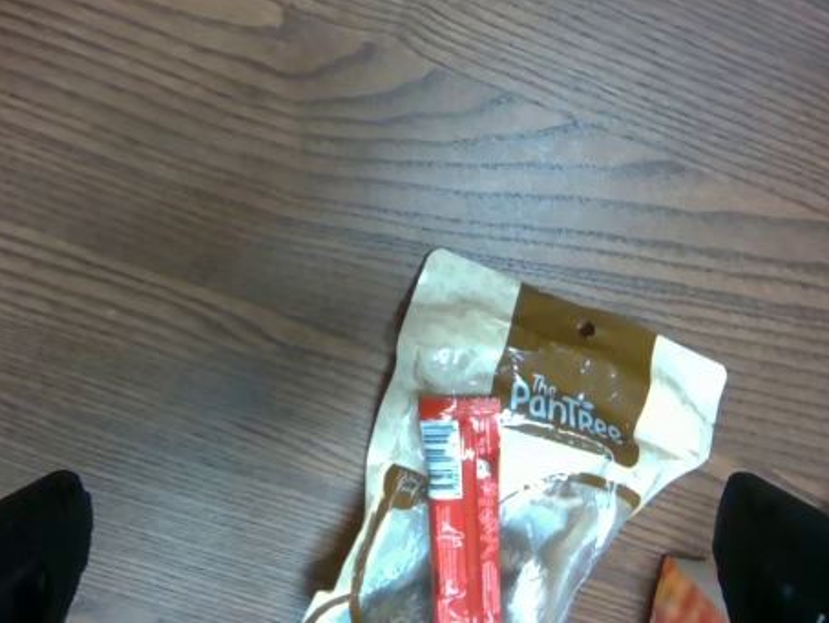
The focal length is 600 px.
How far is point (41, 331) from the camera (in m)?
0.26
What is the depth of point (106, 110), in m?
0.25
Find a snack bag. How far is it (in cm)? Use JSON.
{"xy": [605, 391], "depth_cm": 25.7}
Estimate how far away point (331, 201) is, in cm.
25.7
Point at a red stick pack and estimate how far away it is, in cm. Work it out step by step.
Position in the image: (459, 419)
Edges: (432, 509), (498, 509)
Span in the image = 498 - 432 = 66 px
Real span ~ 2.7 cm
Depth = focal length * real span / span in the image = 600 * 2.7 / 66 = 24.5 cm
